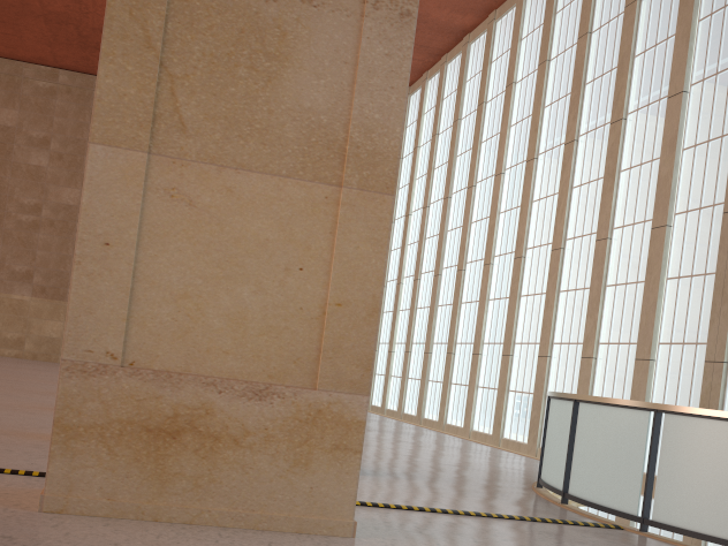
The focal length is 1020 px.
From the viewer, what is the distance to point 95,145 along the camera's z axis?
9914 mm

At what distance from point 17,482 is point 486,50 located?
35.6 metres

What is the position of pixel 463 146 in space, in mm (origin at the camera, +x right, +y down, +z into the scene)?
(4385, -5491, 45302)

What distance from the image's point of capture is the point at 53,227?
2434 inches

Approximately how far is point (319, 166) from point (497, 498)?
289 inches

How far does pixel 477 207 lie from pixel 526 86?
18.8ft

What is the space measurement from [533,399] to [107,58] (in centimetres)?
2502

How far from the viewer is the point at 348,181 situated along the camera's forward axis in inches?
411

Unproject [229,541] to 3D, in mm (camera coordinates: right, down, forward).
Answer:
(-1225, 2447, 9146)

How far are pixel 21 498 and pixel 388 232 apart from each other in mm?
4582

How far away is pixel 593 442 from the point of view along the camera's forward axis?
588 inches

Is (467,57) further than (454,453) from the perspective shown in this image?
Yes

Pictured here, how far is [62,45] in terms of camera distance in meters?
57.5

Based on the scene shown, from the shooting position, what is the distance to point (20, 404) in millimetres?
23112

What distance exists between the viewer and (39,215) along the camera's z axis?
6169 centimetres

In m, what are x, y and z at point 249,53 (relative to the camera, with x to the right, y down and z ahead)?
(-1.12, -2.15, 10.34)

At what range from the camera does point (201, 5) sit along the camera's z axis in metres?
10.3

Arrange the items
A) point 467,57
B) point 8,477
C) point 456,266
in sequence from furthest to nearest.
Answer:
point 467,57
point 456,266
point 8,477

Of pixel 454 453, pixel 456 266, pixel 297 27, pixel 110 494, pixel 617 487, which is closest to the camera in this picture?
pixel 110 494

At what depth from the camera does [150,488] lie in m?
9.79

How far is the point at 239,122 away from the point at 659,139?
19.9 meters

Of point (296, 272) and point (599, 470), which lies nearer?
point (296, 272)

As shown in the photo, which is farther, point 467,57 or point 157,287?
point 467,57
